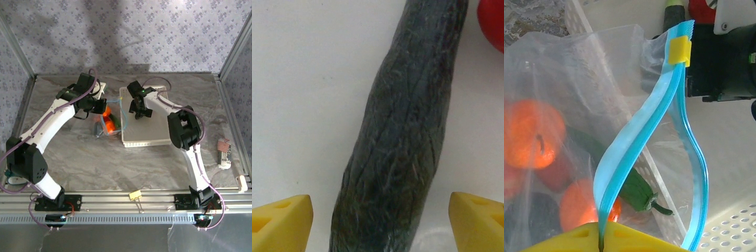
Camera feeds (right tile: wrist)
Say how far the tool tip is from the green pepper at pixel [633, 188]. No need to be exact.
~12 centimeters
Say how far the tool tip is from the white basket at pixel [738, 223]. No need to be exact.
~25 centimeters
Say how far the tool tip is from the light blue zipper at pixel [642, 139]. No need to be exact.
~4 centimeters
